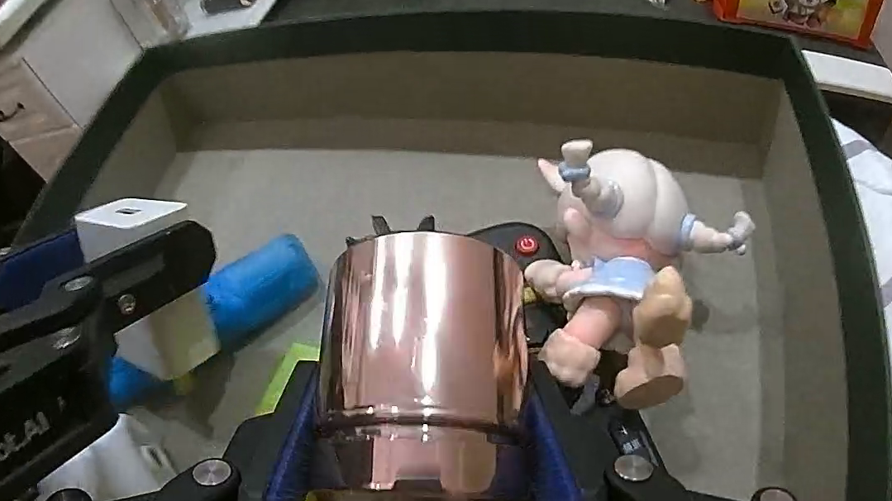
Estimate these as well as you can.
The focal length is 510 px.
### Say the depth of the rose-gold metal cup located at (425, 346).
0.095 m.

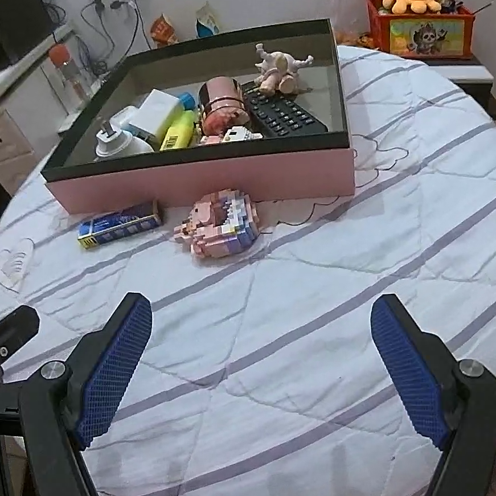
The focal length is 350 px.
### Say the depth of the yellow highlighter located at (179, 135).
0.335 m.

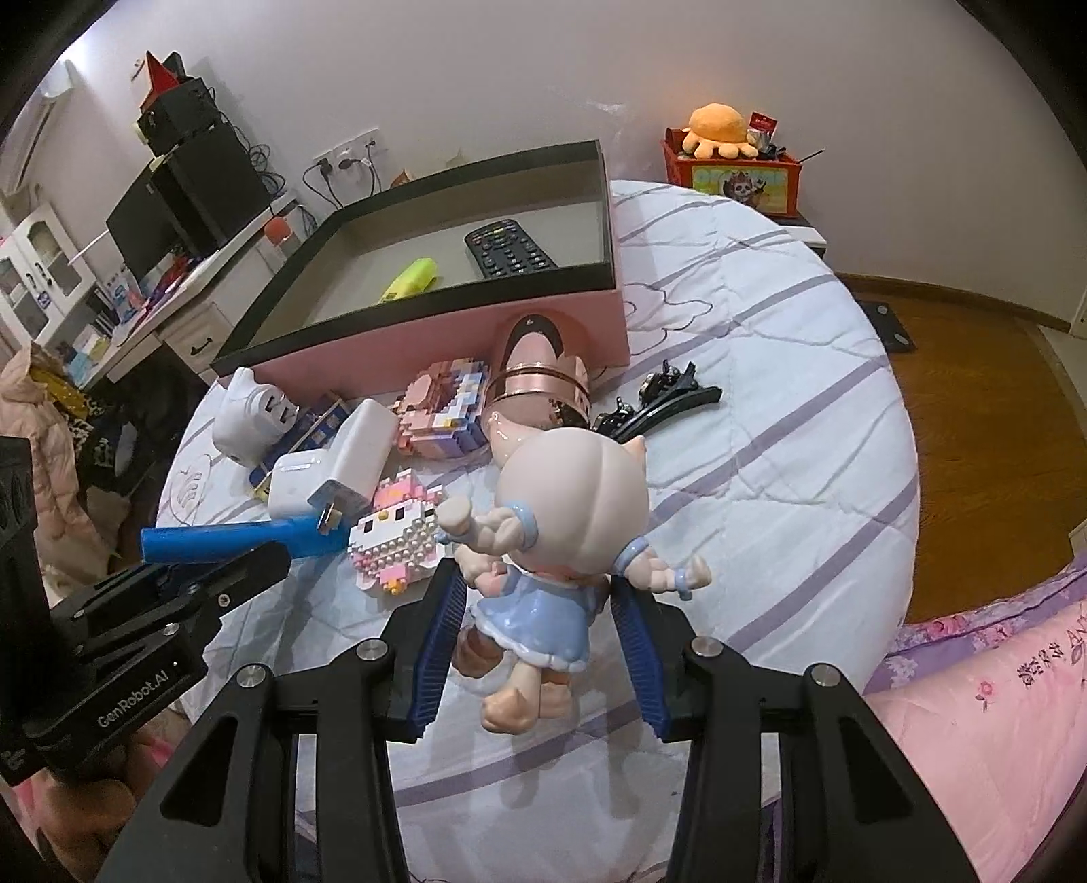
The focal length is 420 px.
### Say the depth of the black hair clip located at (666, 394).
0.177 m.

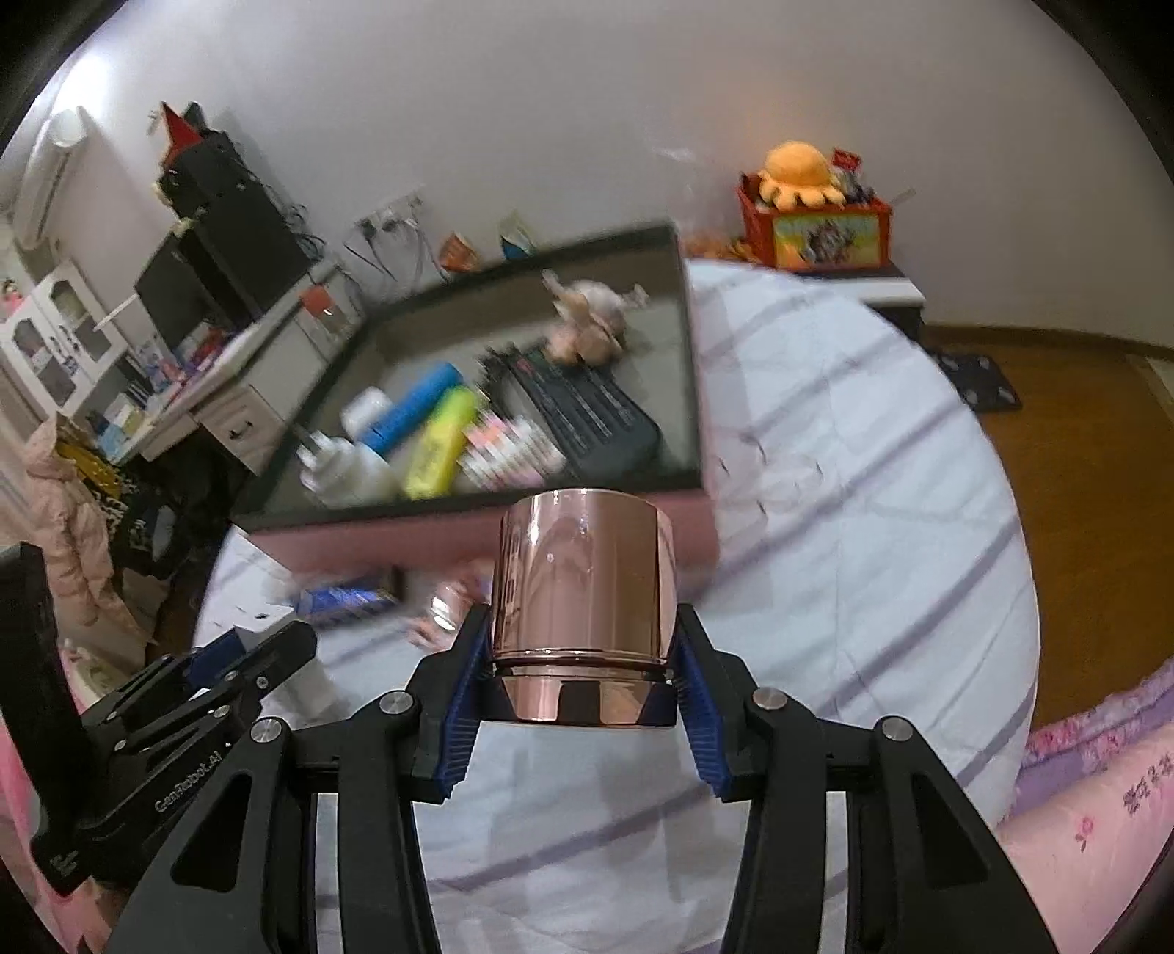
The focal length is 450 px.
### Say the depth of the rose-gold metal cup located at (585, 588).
0.099 m.

